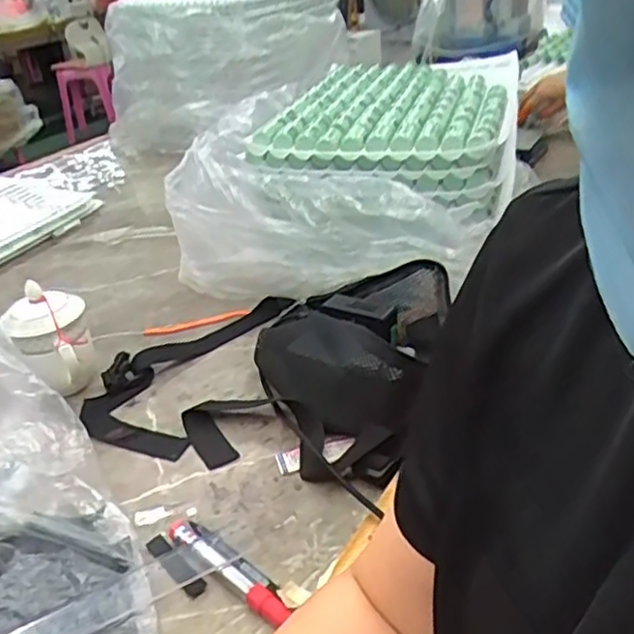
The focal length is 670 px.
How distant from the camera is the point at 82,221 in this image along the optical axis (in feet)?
4.025

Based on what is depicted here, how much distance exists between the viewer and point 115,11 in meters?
1.554

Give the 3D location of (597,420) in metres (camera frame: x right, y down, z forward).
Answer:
(0.098, 0.036, 0.236)

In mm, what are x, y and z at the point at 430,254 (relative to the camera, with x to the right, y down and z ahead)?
(123, -67, 727)

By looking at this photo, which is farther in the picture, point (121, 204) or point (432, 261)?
point (121, 204)

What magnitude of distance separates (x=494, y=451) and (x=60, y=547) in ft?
1.324

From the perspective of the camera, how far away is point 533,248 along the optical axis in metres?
0.276

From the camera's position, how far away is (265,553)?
53.4cm

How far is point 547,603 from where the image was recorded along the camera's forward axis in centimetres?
23.5

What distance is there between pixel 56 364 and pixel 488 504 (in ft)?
1.821

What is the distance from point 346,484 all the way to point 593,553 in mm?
377

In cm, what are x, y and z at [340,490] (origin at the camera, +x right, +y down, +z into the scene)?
(2.1, 15.1, 58.5)

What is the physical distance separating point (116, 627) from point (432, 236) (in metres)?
0.475

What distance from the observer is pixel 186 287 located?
0.975 m

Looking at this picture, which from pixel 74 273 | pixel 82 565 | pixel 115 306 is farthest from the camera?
pixel 74 273

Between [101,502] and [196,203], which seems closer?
[101,502]

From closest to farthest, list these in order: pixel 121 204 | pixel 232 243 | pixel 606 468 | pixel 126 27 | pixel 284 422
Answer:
pixel 606 468
pixel 284 422
pixel 232 243
pixel 121 204
pixel 126 27

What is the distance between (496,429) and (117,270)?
877 millimetres

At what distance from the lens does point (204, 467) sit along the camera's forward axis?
0.626 meters

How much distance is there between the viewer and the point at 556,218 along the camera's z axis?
272 mm

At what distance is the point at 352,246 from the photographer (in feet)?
2.427

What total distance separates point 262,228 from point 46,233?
55.1 centimetres

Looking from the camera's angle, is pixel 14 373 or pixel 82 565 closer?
pixel 82 565
